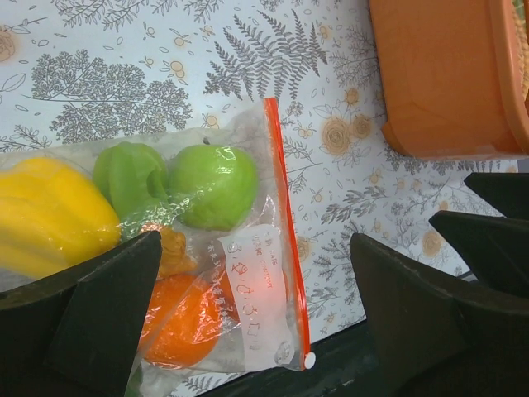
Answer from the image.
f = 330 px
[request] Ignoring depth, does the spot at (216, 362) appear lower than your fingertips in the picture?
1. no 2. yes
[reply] 2
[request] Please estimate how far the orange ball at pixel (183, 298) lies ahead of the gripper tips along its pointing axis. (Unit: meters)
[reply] 0.019 meters
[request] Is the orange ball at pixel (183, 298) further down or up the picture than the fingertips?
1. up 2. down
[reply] 2
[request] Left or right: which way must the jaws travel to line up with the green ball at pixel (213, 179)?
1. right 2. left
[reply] 2
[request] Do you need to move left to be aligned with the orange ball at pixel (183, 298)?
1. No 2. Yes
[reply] 2
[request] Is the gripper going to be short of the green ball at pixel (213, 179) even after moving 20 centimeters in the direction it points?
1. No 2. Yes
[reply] 1
